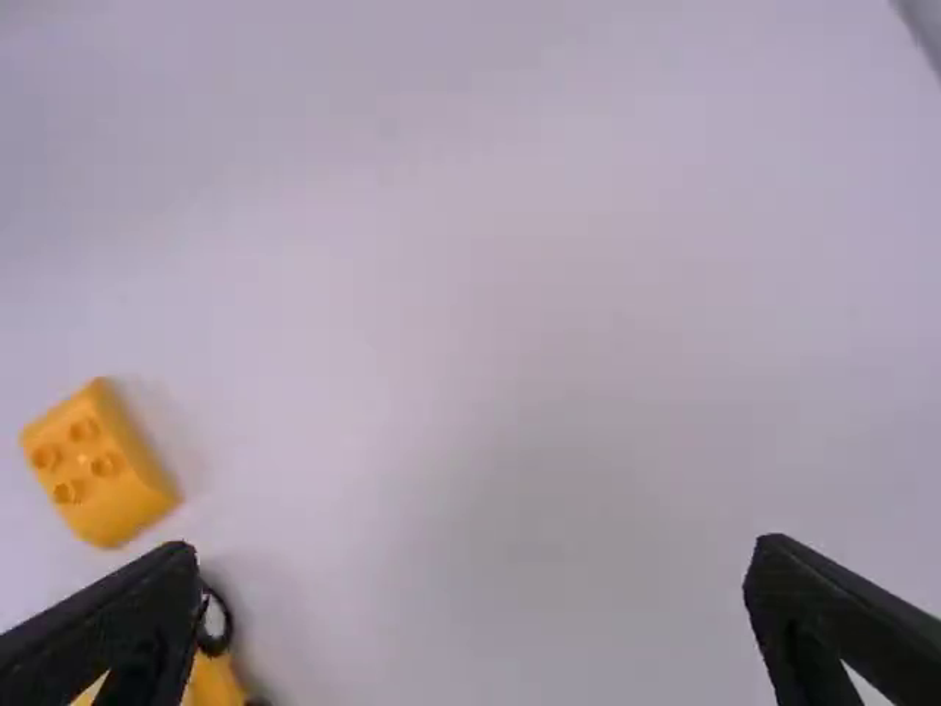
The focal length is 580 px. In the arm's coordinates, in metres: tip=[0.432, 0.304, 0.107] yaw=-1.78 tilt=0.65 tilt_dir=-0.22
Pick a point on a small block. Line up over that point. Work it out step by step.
Small block: pixel (102, 464)
Where the gripper would land: (475, 514)
Error right in the picture ≈ -0.140 m
Error up in the picture ≈ 0.020 m
Picture right, in the arm's axes = (cos(yaw), sin(yaw)) = (cos(-1.78), sin(-1.78)) = (-0.208, -0.978)
Picture up, in the arm's axes = (-sin(yaw), cos(yaw)) = (0.978, -0.208)
Move = error right × picture right + error up × picture up = -0.140 × (-0.208, -0.978) + 0.020 × (0.978, -0.208) = (0.049, 0.133) m
New position = tip + move = (0.432, 0.304) + (0.049, 0.133) = (0.481, 0.437) m
Length of the move = √(0.049² + 0.133²) = 0.142 m
Lined up before moving (within 0.02 m)? 0.142 ≥ 0.02, so no
